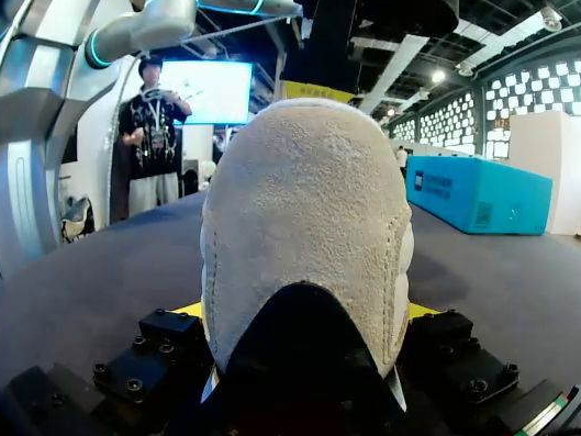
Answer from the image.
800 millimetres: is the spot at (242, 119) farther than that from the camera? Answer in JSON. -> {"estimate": true}
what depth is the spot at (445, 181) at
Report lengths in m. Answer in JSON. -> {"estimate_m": 0.413}
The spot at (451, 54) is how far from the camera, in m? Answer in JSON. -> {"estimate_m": 3.558}
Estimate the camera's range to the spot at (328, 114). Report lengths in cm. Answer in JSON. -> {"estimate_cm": 6.0}
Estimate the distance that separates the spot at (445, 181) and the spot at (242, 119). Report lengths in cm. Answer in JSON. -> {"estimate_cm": 195.5}
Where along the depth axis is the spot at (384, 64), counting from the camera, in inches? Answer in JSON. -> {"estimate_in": 189.9}
